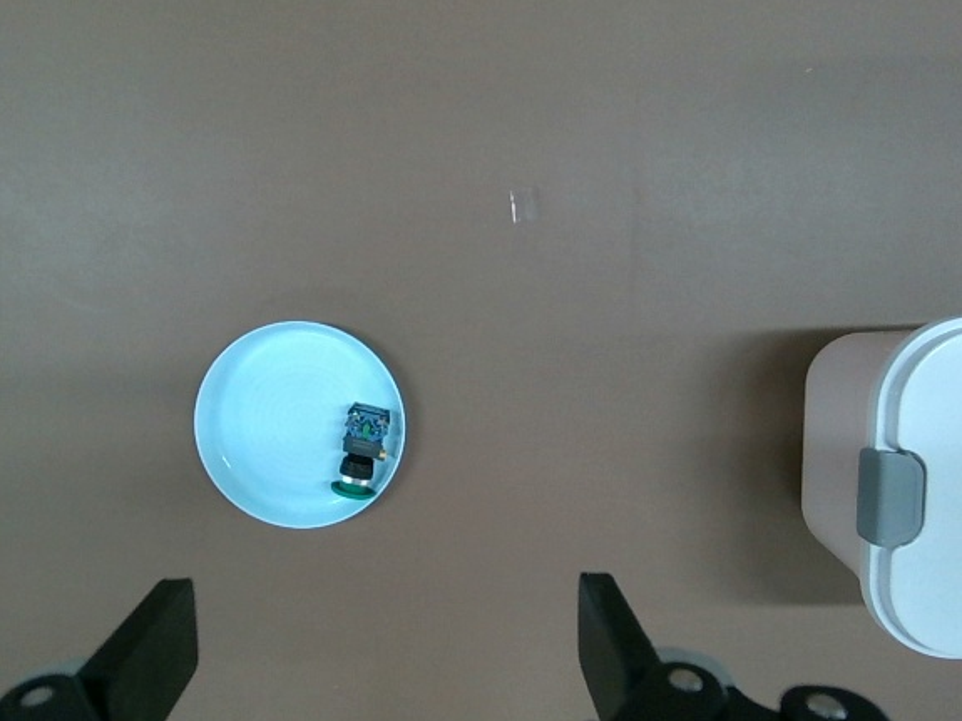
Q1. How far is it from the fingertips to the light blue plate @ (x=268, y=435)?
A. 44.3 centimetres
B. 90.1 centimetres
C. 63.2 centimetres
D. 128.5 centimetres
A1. A

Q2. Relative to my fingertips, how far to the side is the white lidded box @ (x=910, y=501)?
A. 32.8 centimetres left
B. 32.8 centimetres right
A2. B

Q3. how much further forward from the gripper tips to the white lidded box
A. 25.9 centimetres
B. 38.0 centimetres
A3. A

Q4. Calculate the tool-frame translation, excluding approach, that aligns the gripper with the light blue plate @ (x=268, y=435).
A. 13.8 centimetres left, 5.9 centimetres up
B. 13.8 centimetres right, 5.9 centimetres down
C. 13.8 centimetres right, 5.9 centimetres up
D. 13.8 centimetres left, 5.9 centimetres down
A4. D

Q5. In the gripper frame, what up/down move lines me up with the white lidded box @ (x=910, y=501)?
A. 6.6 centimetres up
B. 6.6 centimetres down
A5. B

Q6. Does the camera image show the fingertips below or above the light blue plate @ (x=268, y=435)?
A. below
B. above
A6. A

